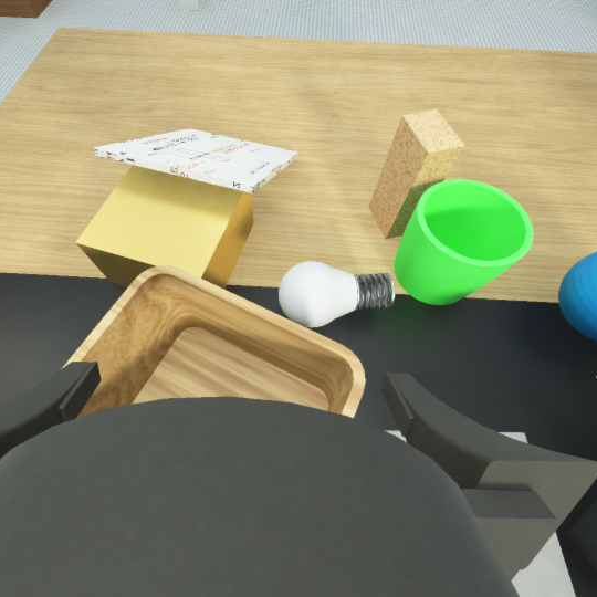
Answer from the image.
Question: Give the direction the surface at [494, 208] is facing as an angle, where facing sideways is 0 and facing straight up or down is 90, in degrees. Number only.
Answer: 2

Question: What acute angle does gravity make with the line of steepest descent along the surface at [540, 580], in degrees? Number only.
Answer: 90

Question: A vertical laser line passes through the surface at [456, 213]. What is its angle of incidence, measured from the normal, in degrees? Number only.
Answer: 86

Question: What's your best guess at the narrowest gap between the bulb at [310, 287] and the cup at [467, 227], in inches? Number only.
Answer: 0.7

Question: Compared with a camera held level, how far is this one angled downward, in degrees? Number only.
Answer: 63

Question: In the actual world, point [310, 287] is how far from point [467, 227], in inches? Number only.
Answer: 5.6

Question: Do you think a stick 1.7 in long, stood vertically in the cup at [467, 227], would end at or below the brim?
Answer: Yes.

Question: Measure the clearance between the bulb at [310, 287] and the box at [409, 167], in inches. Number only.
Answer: 2.1

